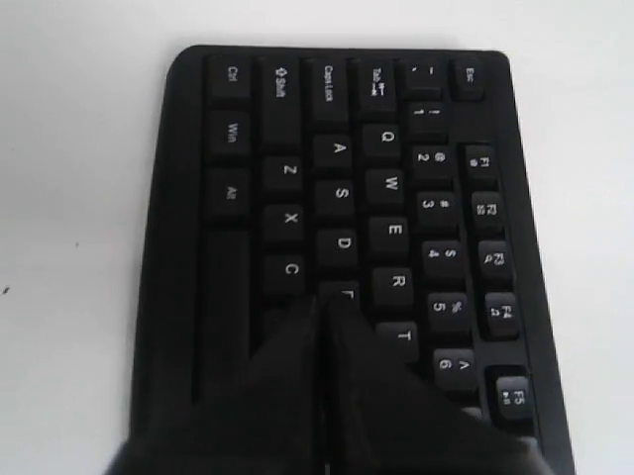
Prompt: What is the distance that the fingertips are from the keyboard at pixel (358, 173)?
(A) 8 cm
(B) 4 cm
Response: A

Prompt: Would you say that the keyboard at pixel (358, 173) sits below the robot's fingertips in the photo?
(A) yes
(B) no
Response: B

